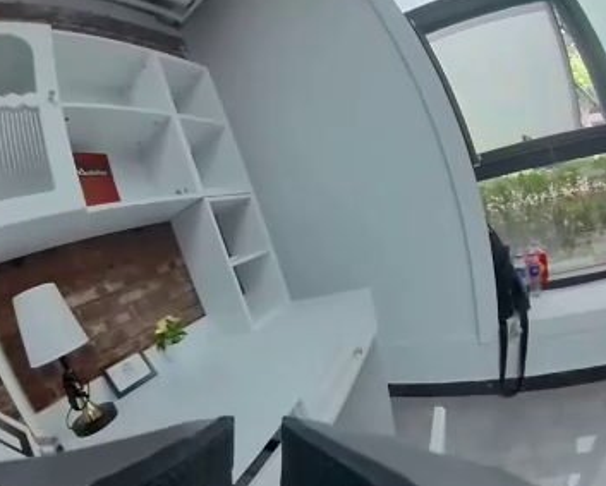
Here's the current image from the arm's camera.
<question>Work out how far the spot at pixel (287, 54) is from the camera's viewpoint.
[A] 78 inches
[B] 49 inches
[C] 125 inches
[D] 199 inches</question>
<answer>[B] 49 inches</answer>
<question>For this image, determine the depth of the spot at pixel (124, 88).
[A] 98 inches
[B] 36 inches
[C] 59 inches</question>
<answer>[B] 36 inches</answer>
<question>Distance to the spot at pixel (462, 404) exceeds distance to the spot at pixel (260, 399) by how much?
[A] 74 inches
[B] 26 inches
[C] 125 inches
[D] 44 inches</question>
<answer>[B] 26 inches</answer>
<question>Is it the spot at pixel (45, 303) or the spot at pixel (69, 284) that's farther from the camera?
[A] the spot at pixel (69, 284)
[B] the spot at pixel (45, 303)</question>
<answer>[A] the spot at pixel (69, 284)</answer>
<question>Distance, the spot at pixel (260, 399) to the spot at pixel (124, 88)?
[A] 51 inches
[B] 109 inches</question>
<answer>[A] 51 inches</answer>
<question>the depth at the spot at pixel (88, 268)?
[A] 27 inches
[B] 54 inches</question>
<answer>[A] 27 inches</answer>
